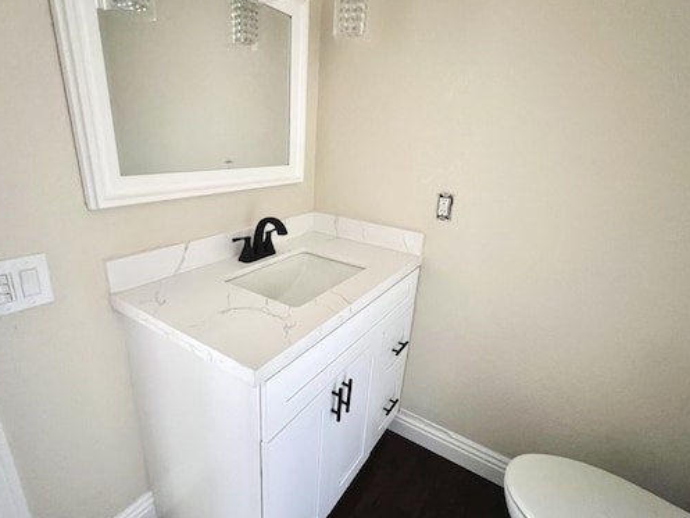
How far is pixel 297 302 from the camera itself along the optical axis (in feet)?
4.55

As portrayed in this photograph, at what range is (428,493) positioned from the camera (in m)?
1.45

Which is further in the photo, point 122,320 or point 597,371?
point 597,371

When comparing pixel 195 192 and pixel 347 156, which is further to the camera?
pixel 347 156

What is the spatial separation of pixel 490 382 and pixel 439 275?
1.55 ft

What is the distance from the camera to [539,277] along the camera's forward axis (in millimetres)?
1256

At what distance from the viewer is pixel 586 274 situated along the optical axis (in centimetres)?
118

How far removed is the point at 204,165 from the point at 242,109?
27 cm

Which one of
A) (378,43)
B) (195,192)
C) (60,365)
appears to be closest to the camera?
(60,365)

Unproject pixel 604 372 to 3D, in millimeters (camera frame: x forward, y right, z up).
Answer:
(1213, 870, -383)

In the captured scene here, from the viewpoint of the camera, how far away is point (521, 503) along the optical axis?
1004 mm

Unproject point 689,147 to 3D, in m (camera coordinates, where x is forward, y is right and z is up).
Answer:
(0.98, 0.92, 0.30)

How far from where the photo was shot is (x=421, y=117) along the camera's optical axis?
4.41 feet

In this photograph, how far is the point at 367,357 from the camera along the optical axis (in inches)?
47.1

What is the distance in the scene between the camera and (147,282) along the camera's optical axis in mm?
1064

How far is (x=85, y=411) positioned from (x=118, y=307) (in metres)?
0.32

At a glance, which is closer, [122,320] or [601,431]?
[122,320]

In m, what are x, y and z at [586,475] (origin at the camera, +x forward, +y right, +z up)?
(1.11, 0.74, -0.67)

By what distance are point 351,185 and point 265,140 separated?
41cm

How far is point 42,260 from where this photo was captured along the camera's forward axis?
0.84 m

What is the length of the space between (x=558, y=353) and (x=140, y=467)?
1.50 meters

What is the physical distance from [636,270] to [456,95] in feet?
2.63

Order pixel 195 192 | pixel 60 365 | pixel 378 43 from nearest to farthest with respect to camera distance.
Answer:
1. pixel 60 365
2. pixel 195 192
3. pixel 378 43
